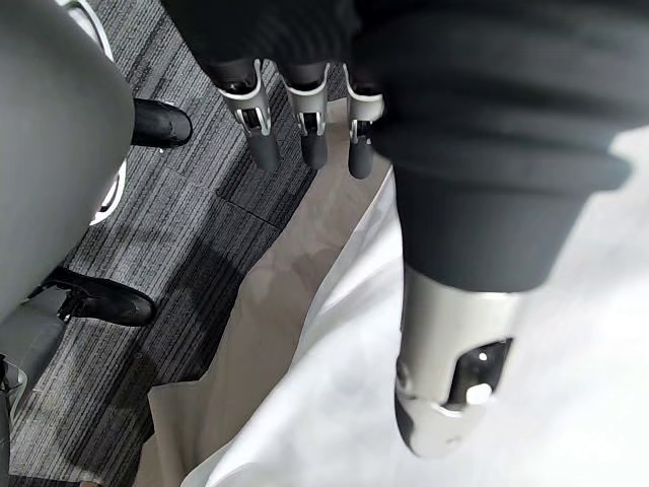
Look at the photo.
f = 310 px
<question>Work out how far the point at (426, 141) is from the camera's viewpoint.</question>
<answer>Estimated at 5.1 cm.</answer>
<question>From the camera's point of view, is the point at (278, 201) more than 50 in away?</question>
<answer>no</answer>
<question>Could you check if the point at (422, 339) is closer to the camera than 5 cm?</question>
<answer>no</answer>
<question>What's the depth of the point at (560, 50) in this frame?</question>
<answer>Roughly 3.9 cm from the viewpoint.</answer>
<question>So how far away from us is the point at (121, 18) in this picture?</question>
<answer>Its depth is about 51.6 cm.</answer>
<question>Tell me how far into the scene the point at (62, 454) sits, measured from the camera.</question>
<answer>60.5 cm or so.</answer>
